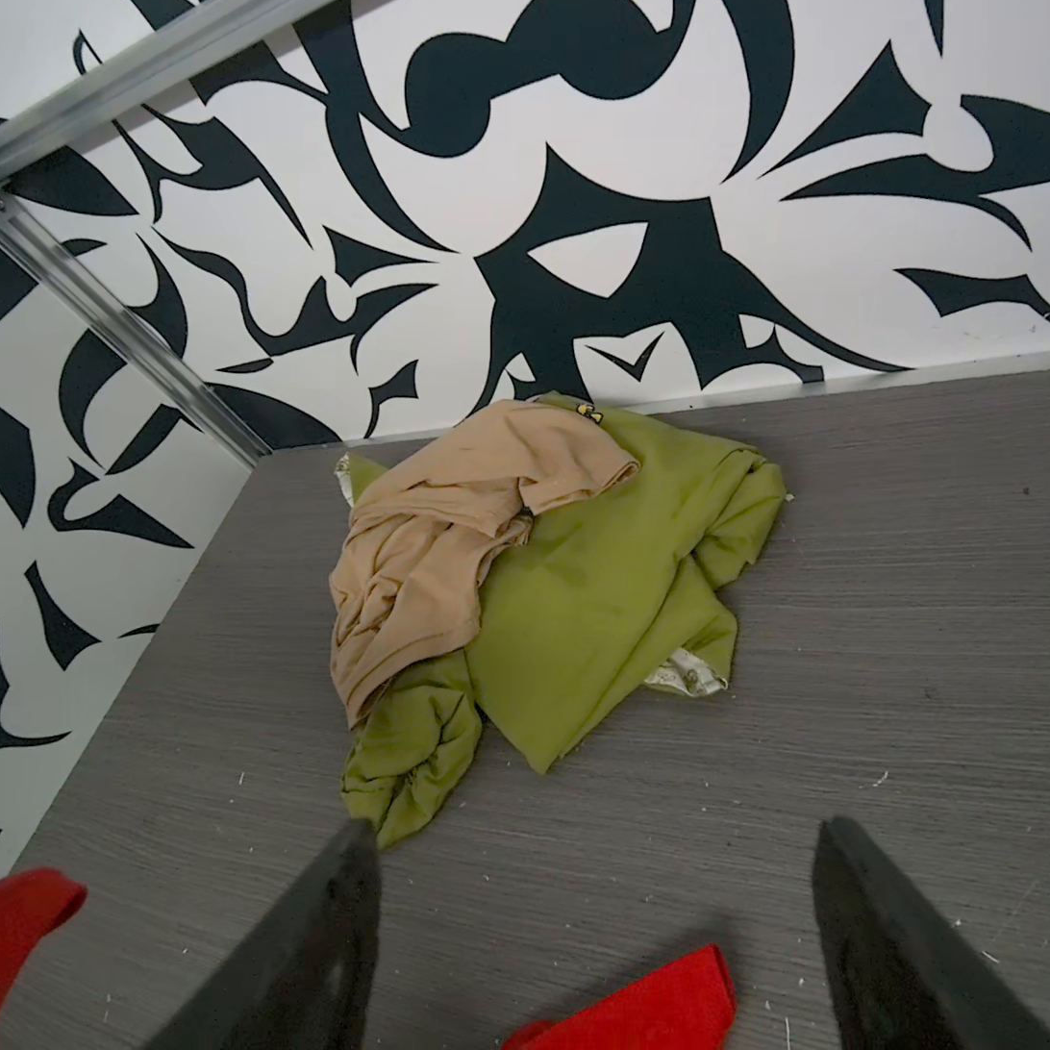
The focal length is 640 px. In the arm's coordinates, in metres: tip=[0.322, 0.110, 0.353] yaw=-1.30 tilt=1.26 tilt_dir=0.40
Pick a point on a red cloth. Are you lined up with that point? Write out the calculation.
Red cloth: pixel (672, 1012)
Where the gripper would land if lowered straight down: (859, 1048)
Gap right in the image ~ -0.089 m
Gap up in the image ~ 0.015 m
Image right, in the arm's axes = (cos(yaw), sin(yaw)) = (cos(-1.30), sin(-1.30)) = (0.267, -0.964)
Image up, in the arm's axes = (-sin(yaw), cos(yaw)) = (0.964, 0.267)
Move = gap right * image right + gap up * image up = -0.089 * (0.267, -0.964) + 0.015 * (0.964, 0.267) = (-0.009, 0.090) m
Target = tip + move = (0.322, 0.110) + (-0.009, 0.090) = (0.313, 0.200) m
Distance to move = sqrt((-0.009)**2 + 0.090**2) = 0.090 m
Lined up (within 0.02 m)? 0.090 >= 0.02, so no
